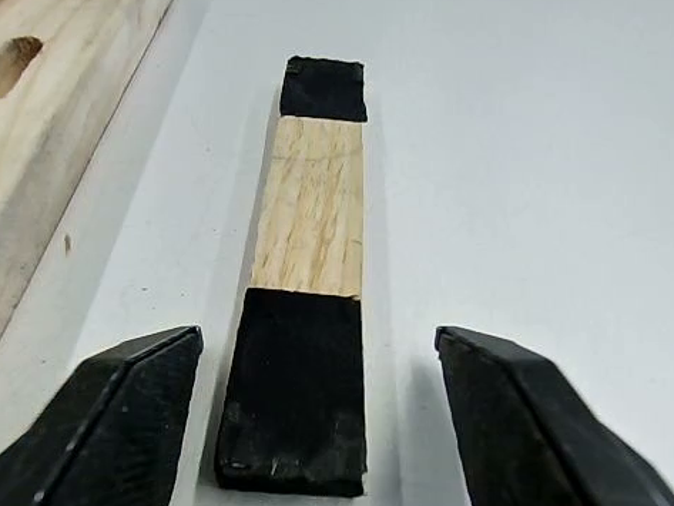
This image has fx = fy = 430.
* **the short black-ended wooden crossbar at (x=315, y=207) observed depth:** 123 mm
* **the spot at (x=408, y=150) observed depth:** 154 mm
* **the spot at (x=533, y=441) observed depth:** 59 mm
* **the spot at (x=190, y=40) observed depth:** 183 mm
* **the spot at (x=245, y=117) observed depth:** 157 mm
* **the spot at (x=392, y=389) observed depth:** 101 mm
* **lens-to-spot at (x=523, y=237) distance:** 133 mm
